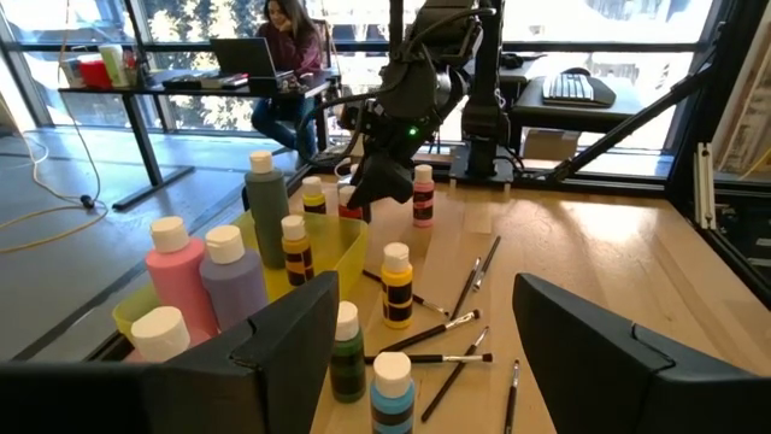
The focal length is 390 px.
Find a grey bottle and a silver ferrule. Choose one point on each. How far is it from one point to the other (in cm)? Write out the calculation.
Grey bottle: at (266, 187), depth: about 49.4 cm
Silver ferrule: at (466, 318), depth: about 45.6 cm
Gap across the image: about 29.2 cm
Depth gap = 49.4 - 45.6 = 3.8 cm
Total distance = sqrt(gap across the image^2 + depth gap^2) = sqrt(29.2^2 + 3.8^2) = 29.4 cm
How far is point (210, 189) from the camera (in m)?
2.820
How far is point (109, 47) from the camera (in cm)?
207.3
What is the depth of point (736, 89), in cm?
63.4
